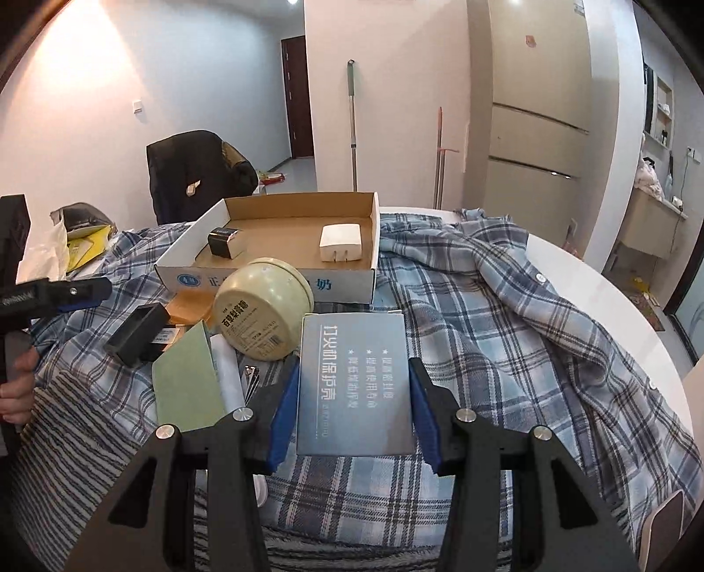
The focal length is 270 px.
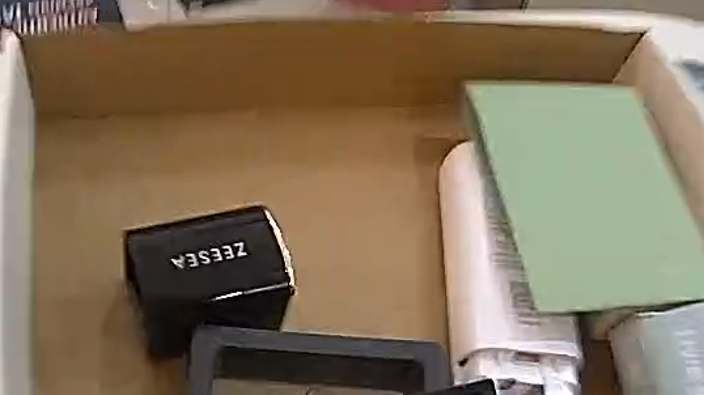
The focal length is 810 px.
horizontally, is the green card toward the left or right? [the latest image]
right
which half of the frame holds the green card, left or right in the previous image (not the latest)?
left
